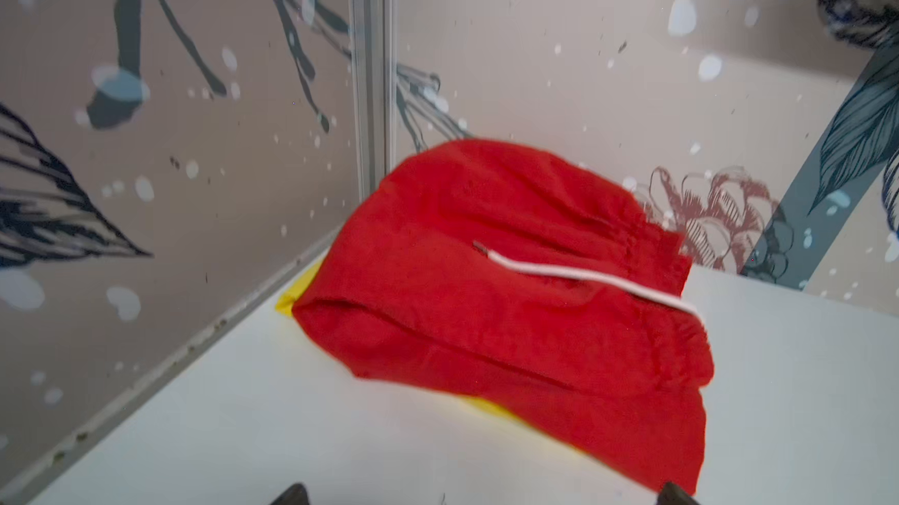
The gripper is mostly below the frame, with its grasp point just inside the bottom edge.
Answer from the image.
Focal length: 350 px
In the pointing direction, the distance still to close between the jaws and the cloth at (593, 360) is 11 cm.
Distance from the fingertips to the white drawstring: 19 cm.
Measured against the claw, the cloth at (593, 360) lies right.
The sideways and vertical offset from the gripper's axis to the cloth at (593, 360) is 7 cm to the right and 4 cm down.
